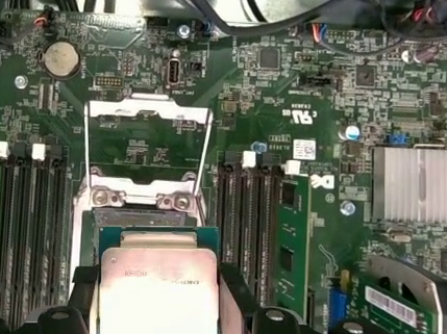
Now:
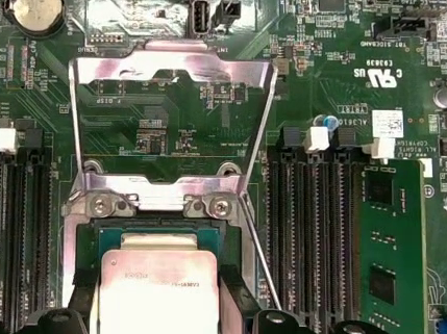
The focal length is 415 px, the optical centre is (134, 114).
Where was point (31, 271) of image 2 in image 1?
[50, 241]
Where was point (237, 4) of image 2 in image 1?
[199, 63]
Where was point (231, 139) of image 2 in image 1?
[193, 156]
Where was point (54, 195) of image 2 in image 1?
[68, 189]
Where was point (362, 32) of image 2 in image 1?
[289, 84]
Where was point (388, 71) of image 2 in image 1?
[306, 112]
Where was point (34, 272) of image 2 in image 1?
[52, 242]
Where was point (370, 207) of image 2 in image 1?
[283, 207]
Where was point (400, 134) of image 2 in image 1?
[313, 157]
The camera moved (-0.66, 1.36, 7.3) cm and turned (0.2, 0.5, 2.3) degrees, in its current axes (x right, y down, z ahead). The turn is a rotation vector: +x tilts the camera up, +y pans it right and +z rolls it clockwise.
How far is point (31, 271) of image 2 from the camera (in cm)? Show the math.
In image 1: (50, 241)
Lens distortion: small
Without the rotation = (50, 241) rotated by (-0.2, -0.5, -2.3) degrees = (51, 246)
Parallax in y = 246 - 271 = -25 px
Pixels from centre = 246 - 114 = 132 px
Depth = (focal length * move down - pixels from centre * move ahead) / parallax = (415 * 1.36 - 132 * 7.3) / (-25) = (564.4 - 963.6) / (-25) = -399.2 / (-25) = 16.0 cm
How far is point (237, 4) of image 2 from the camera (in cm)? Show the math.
In image 1: (199, 63)
Lens distortion: small
Without the rotation = (199, 63) rotated by (-0.2, -0.5, -2.3) degrees = (193, 62)
Parallax in y = 62 - 4 = 58 px
Pixels from centre = 62 - 114 = -52 px
Depth = (focal length * move down - pixels from centre * move ahead) / parallax = (415 * 1.36 - (-52) * 7.3) / 58 = (564.4 - (-379.6)) / 58 = 944 / 58 = 16.3 cm
